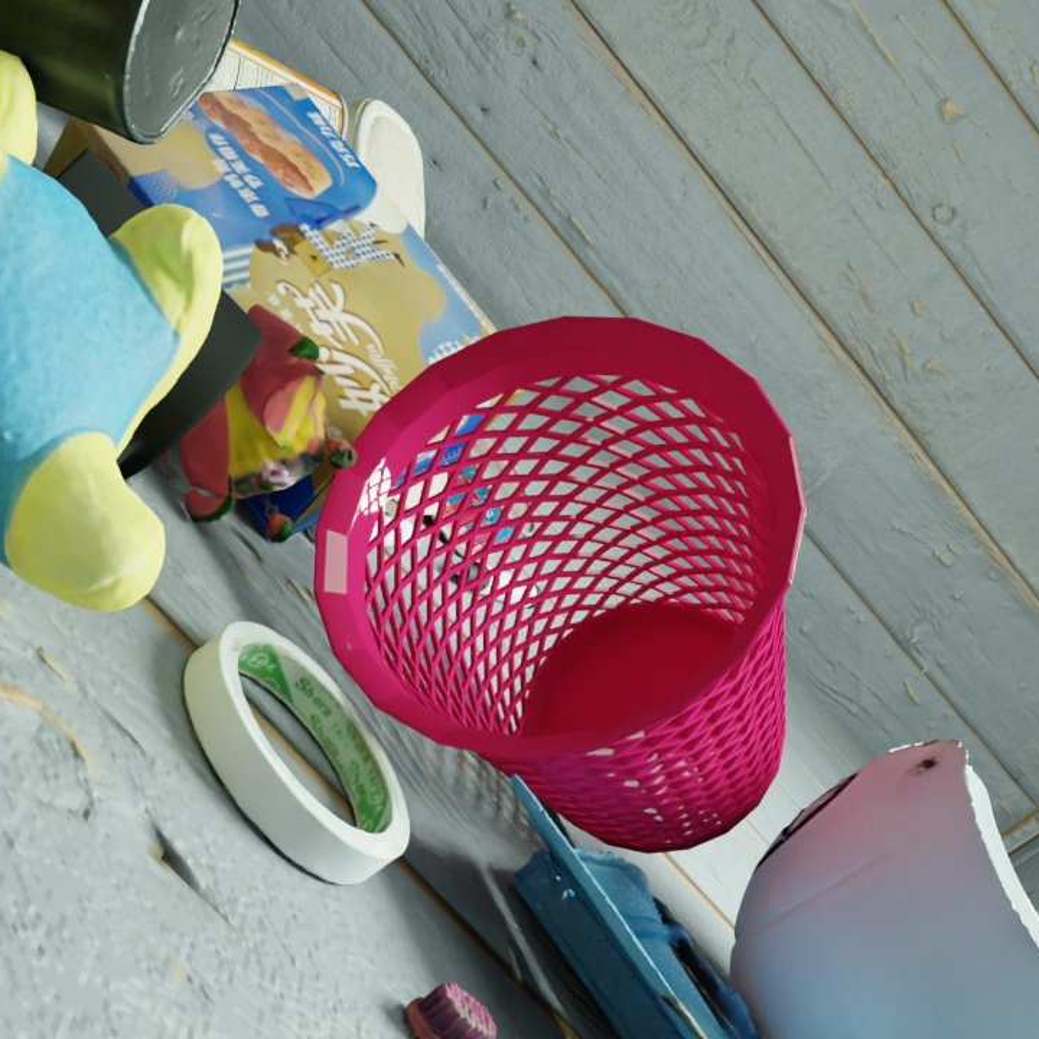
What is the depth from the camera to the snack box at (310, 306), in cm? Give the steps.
Edge pixels: (104, 130), (271, 540)
Physical size parallel to the image plane ≈ 21.2 cm
Size in the image = sqrt((271 - 104)^2 + (540 - 130)^2) = 443 px
Focal length ≈ 1320 px
Depth = focal length * physical size / size in the image = 1320 * 21.2 / 443 = 63.2 cm
